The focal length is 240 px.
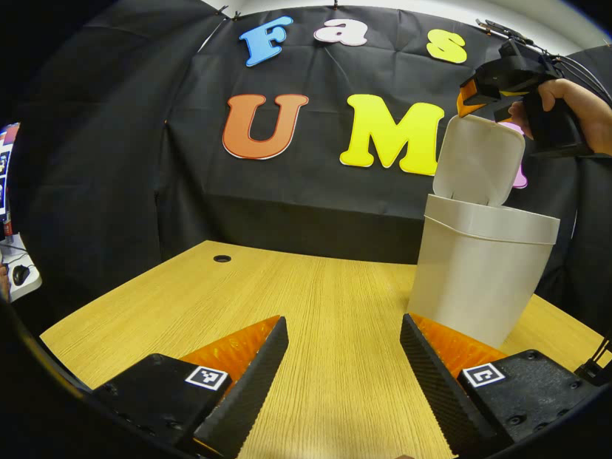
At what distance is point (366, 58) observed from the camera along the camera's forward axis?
62.8 cm

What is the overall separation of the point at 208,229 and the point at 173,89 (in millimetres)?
644

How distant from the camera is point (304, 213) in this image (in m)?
0.724

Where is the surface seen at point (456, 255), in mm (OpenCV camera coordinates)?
(186, 39, 250)

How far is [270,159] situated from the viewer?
0.720 m

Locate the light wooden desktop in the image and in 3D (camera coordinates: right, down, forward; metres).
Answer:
(319, 321), at (0.019, 0.185, 0.391)

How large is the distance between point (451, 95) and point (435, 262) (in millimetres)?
743

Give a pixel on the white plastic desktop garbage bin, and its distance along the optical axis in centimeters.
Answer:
[477, 277], 23.4 centimeters

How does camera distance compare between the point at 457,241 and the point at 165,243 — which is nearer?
the point at 457,241

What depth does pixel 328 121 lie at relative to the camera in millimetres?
692

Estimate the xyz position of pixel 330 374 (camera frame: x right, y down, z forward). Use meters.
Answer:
(0.024, 0.220, 0.260)

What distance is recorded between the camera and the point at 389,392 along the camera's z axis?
0.218 metres

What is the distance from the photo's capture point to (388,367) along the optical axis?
0.881 feet

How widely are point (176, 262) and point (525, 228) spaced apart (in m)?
0.736

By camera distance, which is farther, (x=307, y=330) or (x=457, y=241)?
(x=307, y=330)

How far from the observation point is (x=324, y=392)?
0.743ft

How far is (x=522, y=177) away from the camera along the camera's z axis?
52.8 cm

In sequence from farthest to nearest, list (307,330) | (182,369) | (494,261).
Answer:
(307,330) → (494,261) → (182,369)

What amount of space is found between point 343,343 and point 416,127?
73.4 centimetres
